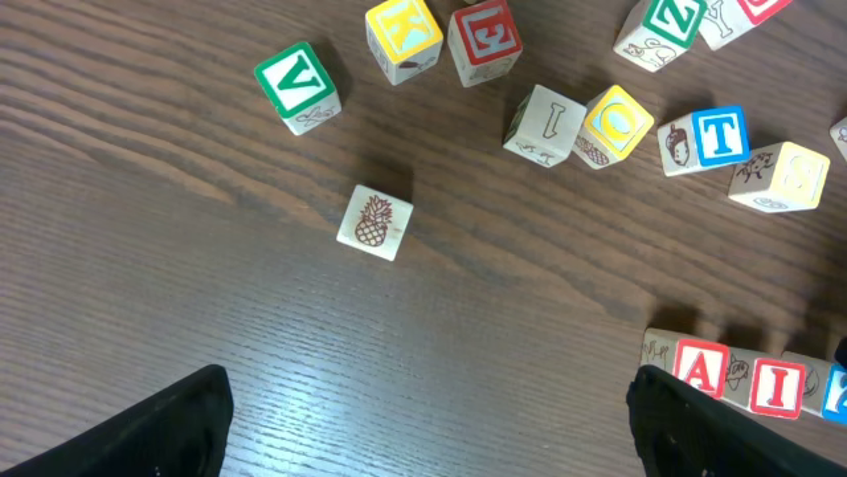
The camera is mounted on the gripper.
Prompt: Estimate the distance that separates the pineapple cube at <377, 213> and the block at <293, 77>.
Options: 22 millimeters | 12 millimeters | 78 millimeters | 42 millimeters
Response: 78 millimeters

Prompt: How wide is the block at <293, 77> from the gripper's point of view? A rough figure will do.
Response: 30 millimeters

Prompt: How wide does the hand have to open to take the pineapple cube at <377, 213>? A rough figure will do.
Response: 29 millimeters

